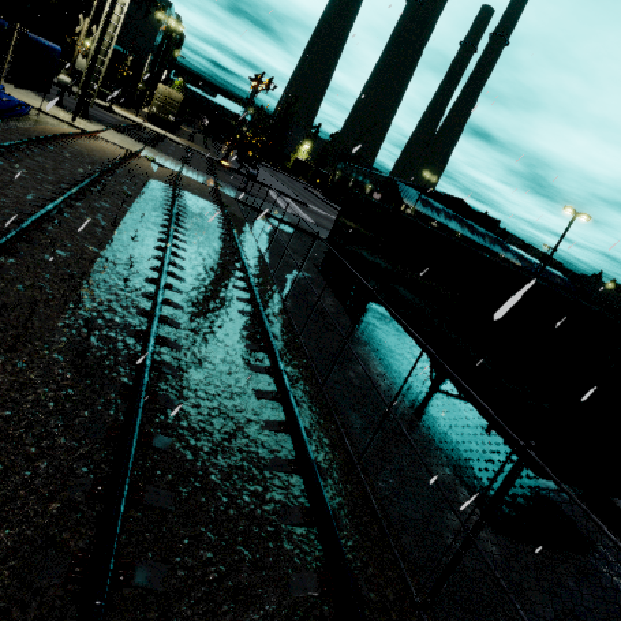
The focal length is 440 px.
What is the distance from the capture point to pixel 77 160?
51.1 ft

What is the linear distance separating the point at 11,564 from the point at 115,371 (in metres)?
2.65

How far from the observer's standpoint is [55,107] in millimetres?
25068

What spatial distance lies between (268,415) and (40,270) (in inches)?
172

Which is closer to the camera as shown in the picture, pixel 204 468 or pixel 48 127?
pixel 204 468

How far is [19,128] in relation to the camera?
645 inches

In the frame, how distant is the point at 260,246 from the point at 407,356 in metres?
7.32

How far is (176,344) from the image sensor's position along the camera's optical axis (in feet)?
23.3

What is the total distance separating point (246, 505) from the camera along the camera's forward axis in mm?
4717

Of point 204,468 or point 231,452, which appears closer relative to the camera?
point 204,468

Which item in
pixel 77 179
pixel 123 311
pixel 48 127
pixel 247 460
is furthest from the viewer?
pixel 48 127

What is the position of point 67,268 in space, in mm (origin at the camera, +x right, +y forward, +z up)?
(-4166, 8000, 746)

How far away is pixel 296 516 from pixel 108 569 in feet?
6.59

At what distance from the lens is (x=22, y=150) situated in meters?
13.2

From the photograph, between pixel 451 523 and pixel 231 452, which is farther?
pixel 451 523

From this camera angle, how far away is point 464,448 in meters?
9.51

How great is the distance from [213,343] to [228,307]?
1919 millimetres

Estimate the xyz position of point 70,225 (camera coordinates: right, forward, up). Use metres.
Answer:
(-5.01, 9.69, 1.80)

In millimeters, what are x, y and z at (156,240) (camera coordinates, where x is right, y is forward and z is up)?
(-3833, 11388, 1768)

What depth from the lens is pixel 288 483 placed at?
5.28 m

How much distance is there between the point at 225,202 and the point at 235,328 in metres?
14.9

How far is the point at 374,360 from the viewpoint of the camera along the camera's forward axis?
12.1m

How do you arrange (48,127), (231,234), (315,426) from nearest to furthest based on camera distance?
1. (315,426)
2. (231,234)
3. (48,127)
